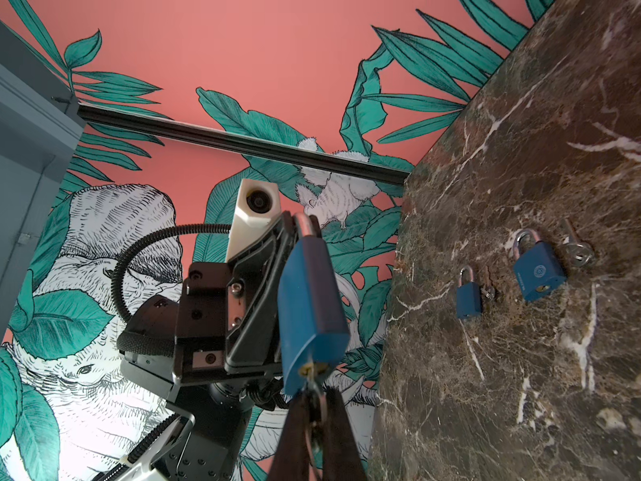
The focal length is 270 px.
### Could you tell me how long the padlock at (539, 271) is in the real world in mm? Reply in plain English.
64 millimetres.

